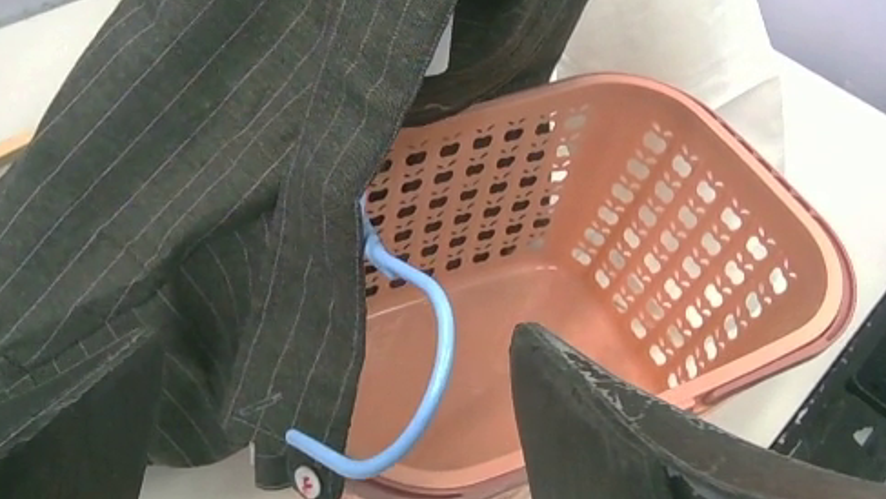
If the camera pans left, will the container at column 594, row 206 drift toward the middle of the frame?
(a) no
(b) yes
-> (a) no
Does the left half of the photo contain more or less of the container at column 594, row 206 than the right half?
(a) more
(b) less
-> (b) less
